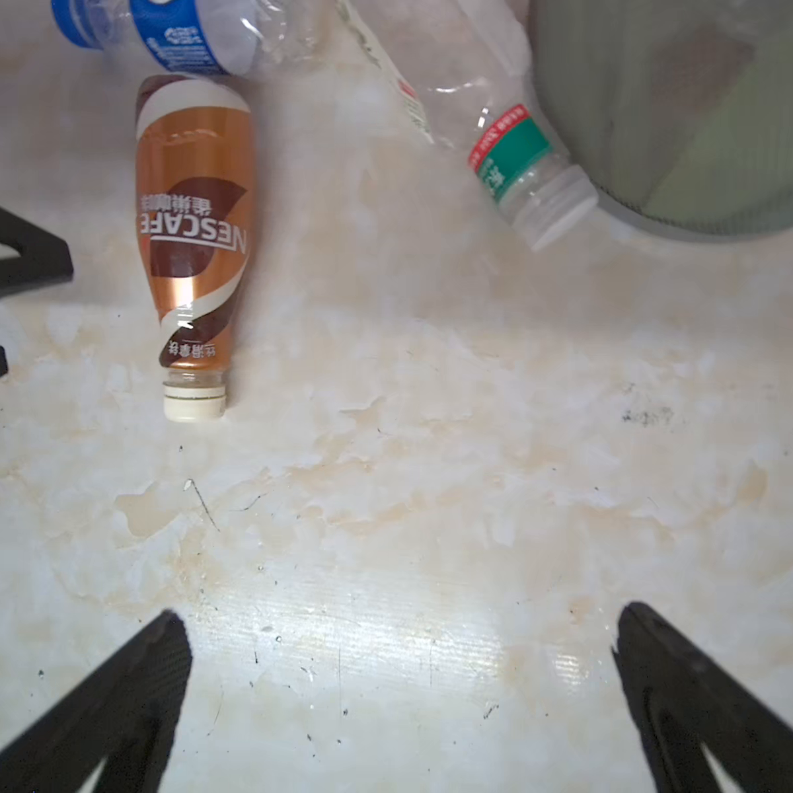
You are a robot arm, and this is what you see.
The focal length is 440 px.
Question: Project the fingertip-to-bottle at pixel column 448, row 47 vector onto the approach axis: how long is it?
(A) 35.7 inches
(B) 16.5 inches
(C) 7.6 inches
Answer: C

Question: if the hand moves 5 inches straight ahead, does it still fall short of the blue cap at pixel column 73, row 28
(A) Yes
(B) No
Answer: A

Question: which direction should the robot hand go, and how much, to face the blue cap at pixel column 73, row 28 straight on
(A) left: 7.6 inches, then down: 5.6 inches
(B) left: 7.6 inches, then up: 5.6 inches
(C) right: 7.6 inches, then up: 5.6 inches
(D) right: 7.6 inches, then down: 5.6 inches
Answer: B

Question: how far left-right is the bottle at pixel column 448, row 47 relative to the hand
(A) left: 1.0 inches
(B) right: 1.0 inches
Answer: B

